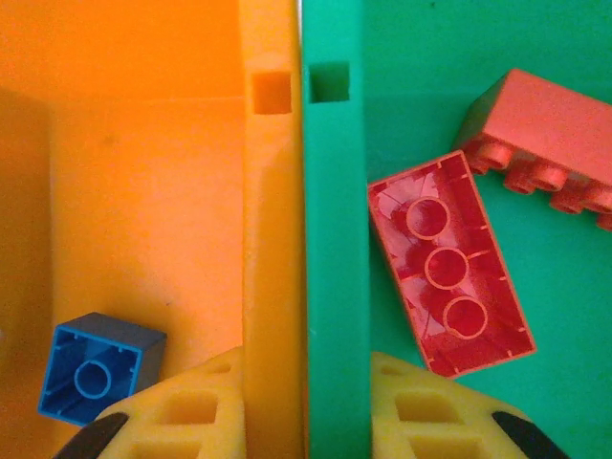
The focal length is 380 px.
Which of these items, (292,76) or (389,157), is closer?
(292,76)

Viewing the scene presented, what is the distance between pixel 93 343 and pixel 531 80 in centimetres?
18.5

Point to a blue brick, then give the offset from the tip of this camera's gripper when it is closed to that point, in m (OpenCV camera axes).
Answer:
[101,369], offset (-0.080, 0.020, 0.054)

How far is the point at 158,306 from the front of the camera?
0.517 feet

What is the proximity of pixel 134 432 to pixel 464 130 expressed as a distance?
13.6 centimetres

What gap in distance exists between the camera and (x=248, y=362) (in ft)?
0.20

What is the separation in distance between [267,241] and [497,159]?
9.5 centimetres

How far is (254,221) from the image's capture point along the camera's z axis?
0.06m

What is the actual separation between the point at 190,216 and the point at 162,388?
95 mm

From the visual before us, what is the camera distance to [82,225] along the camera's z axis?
0.526 feet

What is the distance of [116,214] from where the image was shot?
15.9 centimetres

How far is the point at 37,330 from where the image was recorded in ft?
0.51

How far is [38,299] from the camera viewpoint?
0.16m

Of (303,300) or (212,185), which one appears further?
(212,185)

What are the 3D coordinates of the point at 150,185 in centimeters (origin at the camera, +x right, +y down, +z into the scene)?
(-6.4, -1.9, 15.8)

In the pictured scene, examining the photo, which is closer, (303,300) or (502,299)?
(303,300)

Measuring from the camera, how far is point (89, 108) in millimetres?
160

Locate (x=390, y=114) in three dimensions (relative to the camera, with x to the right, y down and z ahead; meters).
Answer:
(0.035, -0.046, 0.148)
